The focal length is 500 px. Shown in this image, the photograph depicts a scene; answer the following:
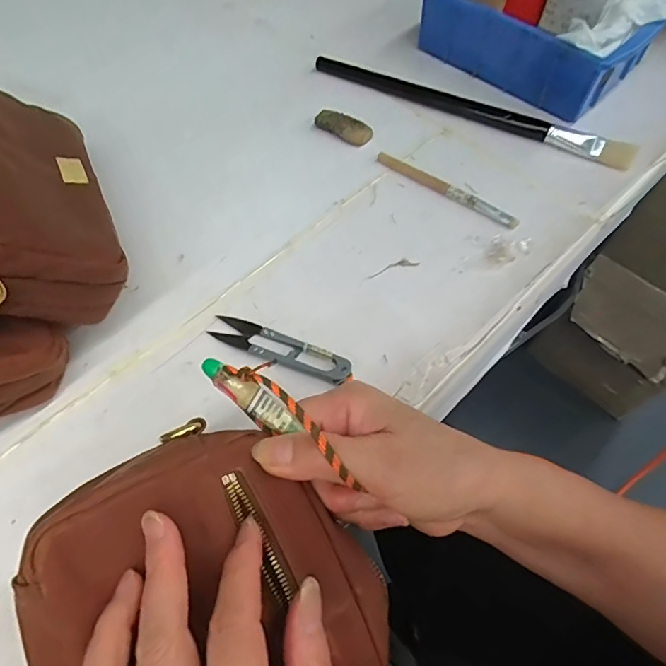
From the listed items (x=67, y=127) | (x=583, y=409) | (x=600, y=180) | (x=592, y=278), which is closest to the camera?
(x=67, y=127)

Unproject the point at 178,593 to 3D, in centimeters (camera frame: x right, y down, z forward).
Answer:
(-6.0, 10.0, 19.3)

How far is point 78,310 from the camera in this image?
30.1 centimetres

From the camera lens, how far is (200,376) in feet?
1.088

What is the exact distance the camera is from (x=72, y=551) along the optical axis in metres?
0.201

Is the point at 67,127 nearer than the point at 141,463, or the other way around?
the point at 141,463

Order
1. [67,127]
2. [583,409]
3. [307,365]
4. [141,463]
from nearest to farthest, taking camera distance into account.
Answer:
[141,463] < [307,365] < [67,127] < [583,409]

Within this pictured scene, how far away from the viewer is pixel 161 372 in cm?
33.1

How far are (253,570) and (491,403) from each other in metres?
1.152

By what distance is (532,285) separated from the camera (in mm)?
361

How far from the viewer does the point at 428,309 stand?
1.149 ft

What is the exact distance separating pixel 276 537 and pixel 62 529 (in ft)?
0.288

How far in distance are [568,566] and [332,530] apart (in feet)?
0.434

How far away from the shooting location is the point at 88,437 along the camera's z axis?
1.005 ft

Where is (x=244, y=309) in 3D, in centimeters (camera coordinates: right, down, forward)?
(-6.3, -1.7, 35.8)

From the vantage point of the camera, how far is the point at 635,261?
81.9 cm

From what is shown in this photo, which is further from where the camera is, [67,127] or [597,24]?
[597,24]

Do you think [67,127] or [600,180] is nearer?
[67,127]

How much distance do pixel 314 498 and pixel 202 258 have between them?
21.6 cm

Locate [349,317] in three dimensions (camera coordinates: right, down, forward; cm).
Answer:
(1.2, -1.1, 35.5)

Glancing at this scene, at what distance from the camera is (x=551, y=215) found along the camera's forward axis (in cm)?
39.9

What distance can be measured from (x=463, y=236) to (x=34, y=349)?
0.995 ft

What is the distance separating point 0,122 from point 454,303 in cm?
31.8
